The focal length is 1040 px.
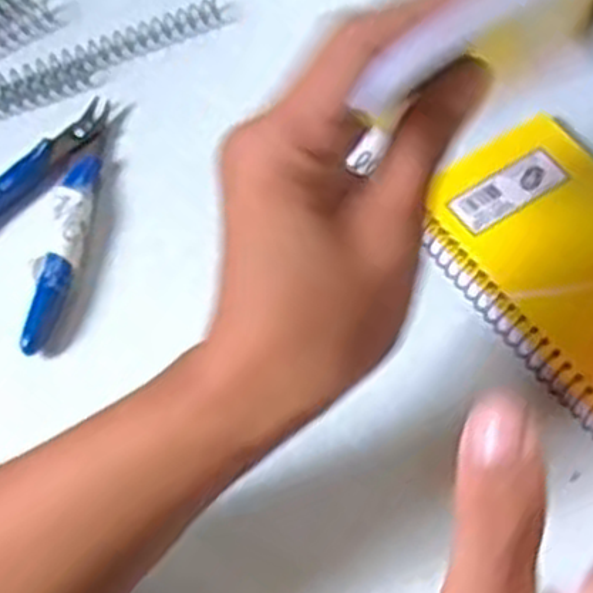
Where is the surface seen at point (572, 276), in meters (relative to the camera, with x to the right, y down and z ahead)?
(0.110, -0.008, 0.407)

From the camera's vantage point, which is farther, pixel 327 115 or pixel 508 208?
pixel 508 208

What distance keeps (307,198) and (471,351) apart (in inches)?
5.73

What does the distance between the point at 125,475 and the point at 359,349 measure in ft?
0.244

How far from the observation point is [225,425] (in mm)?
288

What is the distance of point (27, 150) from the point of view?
460mm

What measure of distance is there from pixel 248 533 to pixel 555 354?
0.440ft

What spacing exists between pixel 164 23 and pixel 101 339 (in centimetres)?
16.6

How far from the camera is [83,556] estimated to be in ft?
0.965

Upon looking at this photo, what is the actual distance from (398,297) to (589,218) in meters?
0.166

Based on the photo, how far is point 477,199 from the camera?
0.429m

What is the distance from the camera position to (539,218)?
423 millimetres

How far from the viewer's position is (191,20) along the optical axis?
502mm

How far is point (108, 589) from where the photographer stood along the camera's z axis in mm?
305

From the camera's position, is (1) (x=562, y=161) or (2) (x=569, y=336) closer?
(2) (x=569, y=336)

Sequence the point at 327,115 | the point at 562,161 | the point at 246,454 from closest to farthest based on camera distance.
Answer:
the point at 327,115, the point at 246,454, the point at 562,161

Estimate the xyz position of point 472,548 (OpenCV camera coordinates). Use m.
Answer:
(0.038, 0.054, 0.219)

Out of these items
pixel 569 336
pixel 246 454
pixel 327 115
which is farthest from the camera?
pixel 569 336

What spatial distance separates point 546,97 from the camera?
461mm

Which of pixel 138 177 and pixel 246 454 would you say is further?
pixel 138 177

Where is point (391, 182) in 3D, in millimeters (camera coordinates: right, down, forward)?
(26, -31, 282)

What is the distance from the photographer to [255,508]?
0.382 m

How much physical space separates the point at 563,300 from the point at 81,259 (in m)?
0.197
